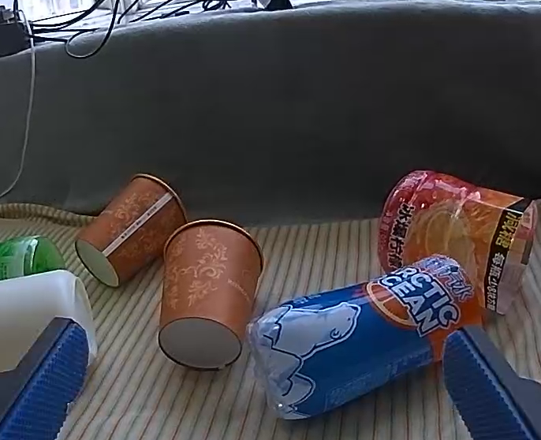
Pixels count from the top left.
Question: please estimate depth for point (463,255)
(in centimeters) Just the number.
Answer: 28.6

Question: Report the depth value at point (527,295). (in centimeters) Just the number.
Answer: 31.5

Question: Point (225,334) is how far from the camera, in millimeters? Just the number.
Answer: 283

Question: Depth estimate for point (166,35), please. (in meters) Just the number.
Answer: 0.460

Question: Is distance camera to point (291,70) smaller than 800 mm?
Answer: yes

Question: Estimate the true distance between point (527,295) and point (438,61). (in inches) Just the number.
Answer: 9.3

